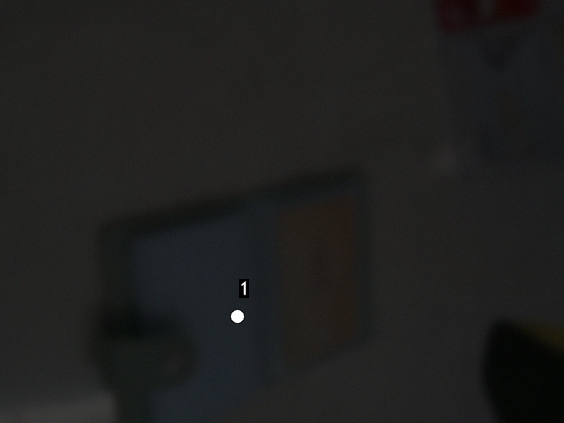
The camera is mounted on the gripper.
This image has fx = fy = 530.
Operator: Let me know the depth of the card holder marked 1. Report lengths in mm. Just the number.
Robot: 252
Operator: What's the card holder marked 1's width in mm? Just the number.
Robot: 101
